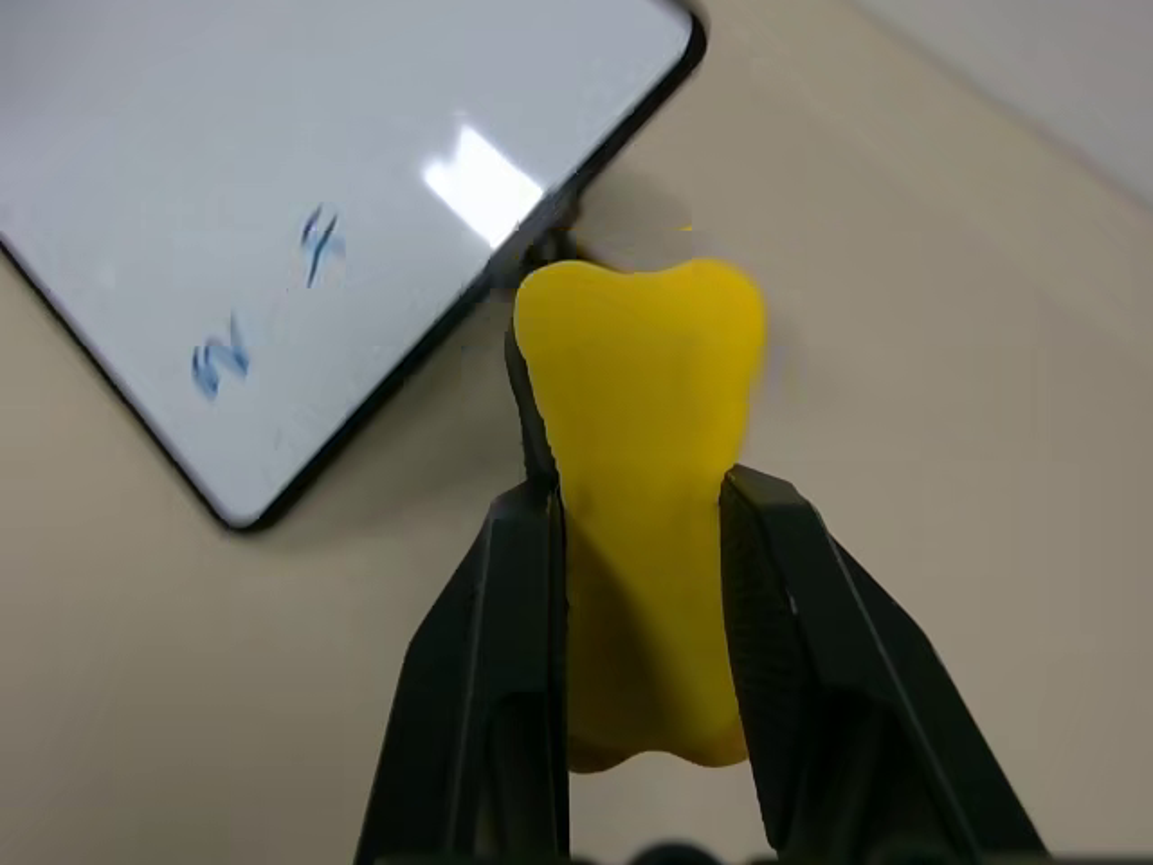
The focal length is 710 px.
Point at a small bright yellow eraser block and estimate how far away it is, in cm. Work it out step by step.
Location: (642, 359)
Endpoints: (640, 275), (647, 751)
Apparent size = √((647 − 640)² + (751 − 275)²) = 476 px
Real size ≈ 6.5 cm
Distance = focal length × real size ÷ apparent size = 710 × 6.5 ÷ 476 = 9.7 cm
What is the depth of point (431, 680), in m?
0.064
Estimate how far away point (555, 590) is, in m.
0.074
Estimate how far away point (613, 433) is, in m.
0.095
